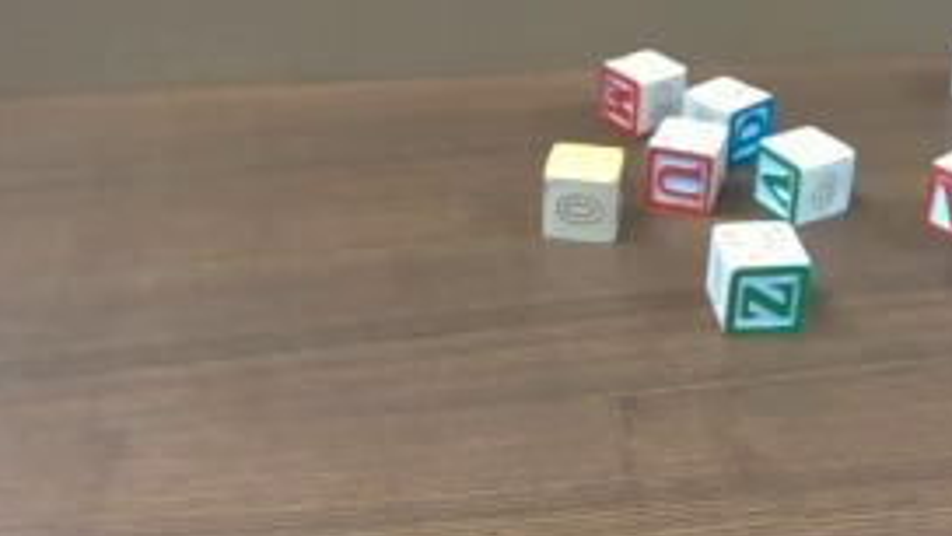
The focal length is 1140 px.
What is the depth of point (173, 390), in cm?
39.1
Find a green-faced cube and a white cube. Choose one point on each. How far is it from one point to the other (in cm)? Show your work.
Green-faced cube: pixel (761, 264), depth ≈ 40.5 cm
White cube: pixel (799, 187), depth ≈ 47.4 cm
Gap in the image plane ≈ 4.2 cm
Depth gap = 47.4 − 40.5 = 6.9 cm
Total distance = √(gap in the image plane² + depth gap²) = √(4.2² + 6.9²) = 8.1 cm
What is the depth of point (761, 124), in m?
0.531
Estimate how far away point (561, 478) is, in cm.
35.2
